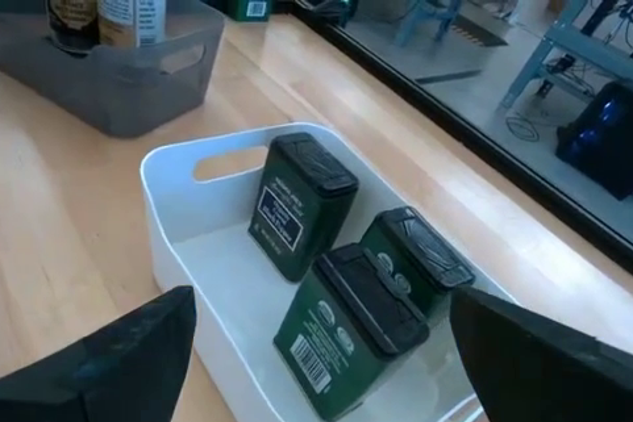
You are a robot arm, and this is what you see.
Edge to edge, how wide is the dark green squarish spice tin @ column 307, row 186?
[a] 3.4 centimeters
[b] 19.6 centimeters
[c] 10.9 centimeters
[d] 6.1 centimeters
[d] 6.1 centimeters
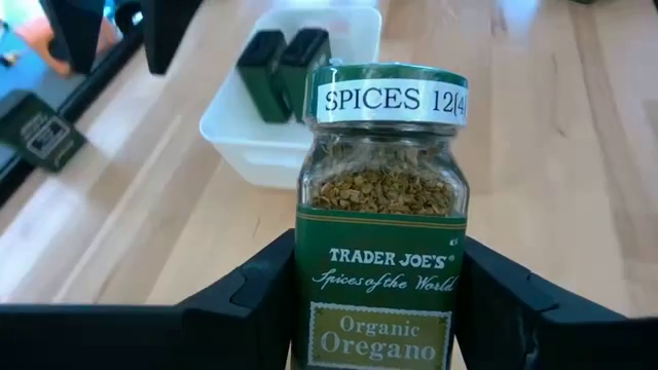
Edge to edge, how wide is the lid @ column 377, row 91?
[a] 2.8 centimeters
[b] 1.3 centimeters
[b] 1.3 centimeters
